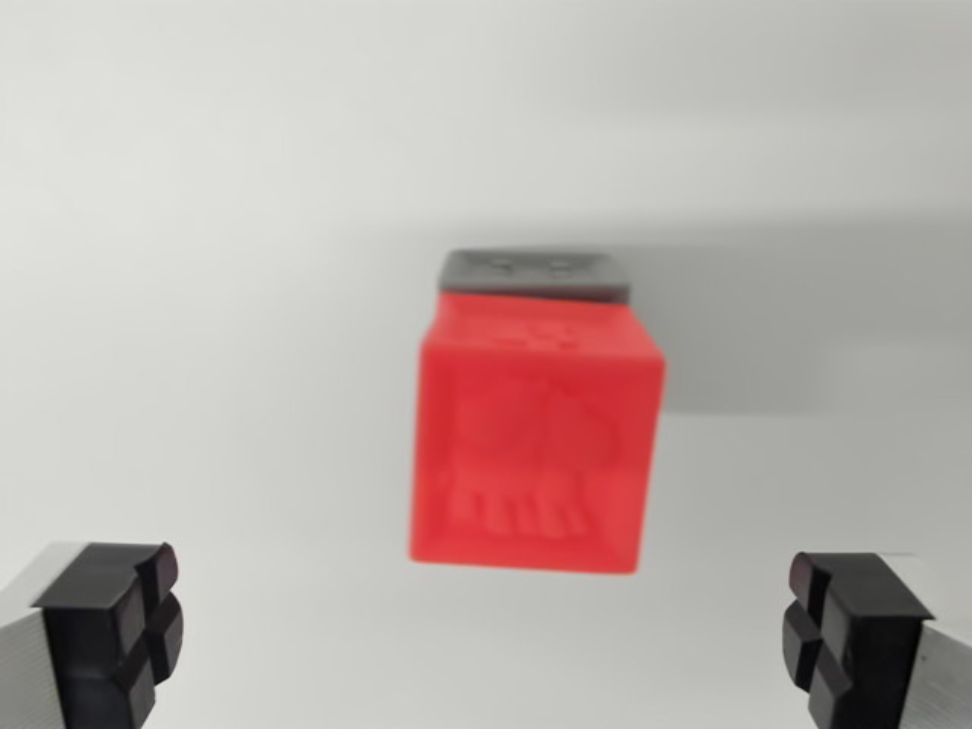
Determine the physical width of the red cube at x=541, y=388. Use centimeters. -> 5.3 centimeters
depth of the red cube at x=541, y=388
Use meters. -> 0.169 meters
